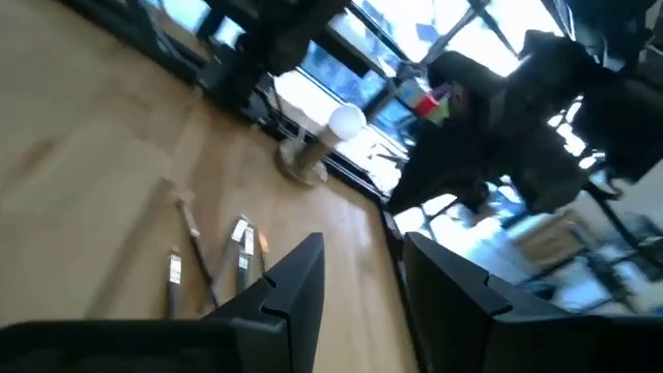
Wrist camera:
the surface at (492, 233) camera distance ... 476.3 cm.
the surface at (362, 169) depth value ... 76.4 cm.
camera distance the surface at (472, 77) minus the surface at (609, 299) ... -252.0 cm.
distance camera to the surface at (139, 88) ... 44.9 cm.
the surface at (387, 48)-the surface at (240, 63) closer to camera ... The surface at (240, 63).
